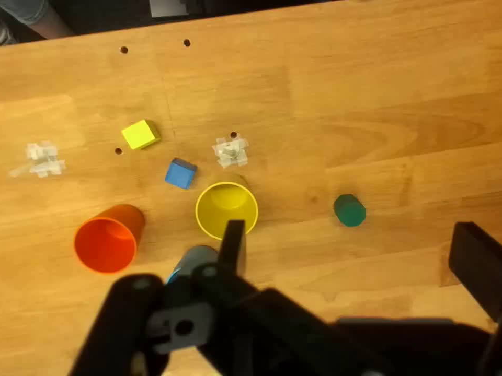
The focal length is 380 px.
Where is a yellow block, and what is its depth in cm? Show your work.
Location: (139, 133)
Edges: (126, 141), (154, 128)
Apparent size = √((154 - 126)² + (141 - 128)²) = 31 px
Actual size ≈ 4.0 cm
Distance from the camera = focal length · actual size / apparent size = 380 · 4.0 / 31 = 49.0 cm
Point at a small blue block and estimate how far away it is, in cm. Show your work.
Location: (181, 170)
Edges: (175, 185), (185, 161)
Apparent size = √((185 - 175)² + (185 - 161)²) = 26 px
Actual size ≈ 3.5 cm
Distance from the camera = focal length · actual size / apparent size = 380 · 3.5 / 26 = 51.2 cm
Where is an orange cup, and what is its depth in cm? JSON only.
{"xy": [107, 236], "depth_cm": 54.8}
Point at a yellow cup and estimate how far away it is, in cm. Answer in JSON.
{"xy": [225, 201], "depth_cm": 56.1}
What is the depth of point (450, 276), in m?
0.624
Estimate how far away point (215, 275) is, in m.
0.113
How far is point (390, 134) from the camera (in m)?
0.549
